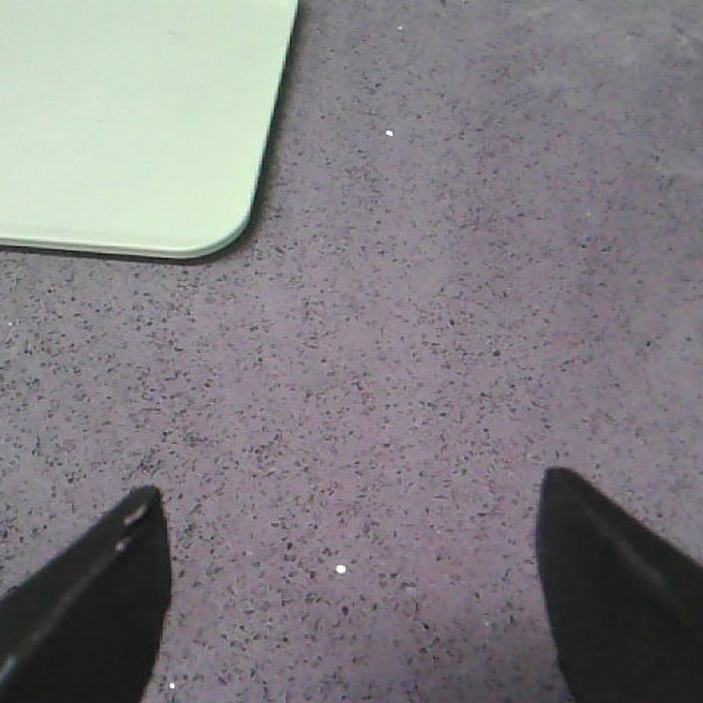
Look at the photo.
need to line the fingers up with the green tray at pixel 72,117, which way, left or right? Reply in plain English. Relative to the end effector, the green tray at pixel 72,117 falls on the left.
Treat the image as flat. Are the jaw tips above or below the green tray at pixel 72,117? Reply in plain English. The jaw tips appear below the green tray at pixel 72,117 in the image.
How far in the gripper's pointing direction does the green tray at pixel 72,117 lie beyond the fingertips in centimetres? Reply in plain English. Projected onto the approach axis, the distance from the fingertips to the green tray at pixel 72,117 comes to 35.8 centimetres.
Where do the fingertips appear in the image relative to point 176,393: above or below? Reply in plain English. In the image, the fingertips are below point 176,393.
